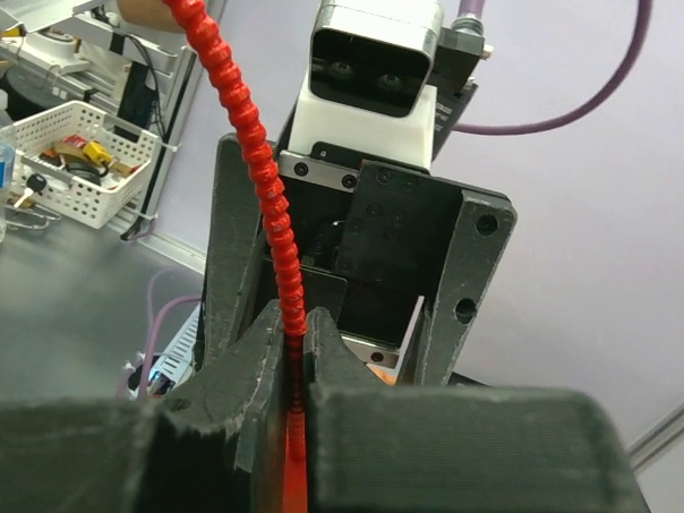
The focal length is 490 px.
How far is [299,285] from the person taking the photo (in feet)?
0.372

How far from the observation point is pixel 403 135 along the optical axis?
0.190 meters

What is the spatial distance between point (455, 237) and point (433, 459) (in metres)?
0.152

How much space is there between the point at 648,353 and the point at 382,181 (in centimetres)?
86.6

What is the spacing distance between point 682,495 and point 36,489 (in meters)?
1.072

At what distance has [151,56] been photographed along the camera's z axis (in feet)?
2.330

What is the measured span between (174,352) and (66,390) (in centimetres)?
15.0

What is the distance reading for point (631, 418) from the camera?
91.5 cm

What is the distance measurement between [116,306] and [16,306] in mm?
125

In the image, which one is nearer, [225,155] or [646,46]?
[225,155]

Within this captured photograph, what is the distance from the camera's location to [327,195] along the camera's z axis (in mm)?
192

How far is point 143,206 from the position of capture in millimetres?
838

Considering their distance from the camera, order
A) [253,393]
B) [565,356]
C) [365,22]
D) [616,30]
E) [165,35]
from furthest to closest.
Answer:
[565,356] → [165,35] → [616,30] → [365,22] → [253,393]

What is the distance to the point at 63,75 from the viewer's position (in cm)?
121.4

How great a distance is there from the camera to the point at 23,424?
3.2cm

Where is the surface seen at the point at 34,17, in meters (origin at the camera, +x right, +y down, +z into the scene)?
(-0.316, -0.246, 0.479)

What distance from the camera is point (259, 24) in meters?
0.688

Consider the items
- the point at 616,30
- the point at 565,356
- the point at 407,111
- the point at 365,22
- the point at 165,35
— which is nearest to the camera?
the point at 365,22

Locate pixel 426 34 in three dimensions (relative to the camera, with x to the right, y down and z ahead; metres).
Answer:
(0.027, -0.072, 0.158)

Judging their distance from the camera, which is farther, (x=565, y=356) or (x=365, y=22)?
(x=565, y=356)

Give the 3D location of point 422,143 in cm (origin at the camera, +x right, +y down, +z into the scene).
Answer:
(3.1, -4.4, 19.1)

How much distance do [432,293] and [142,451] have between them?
15.7cm

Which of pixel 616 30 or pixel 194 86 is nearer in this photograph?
pixel 616 30
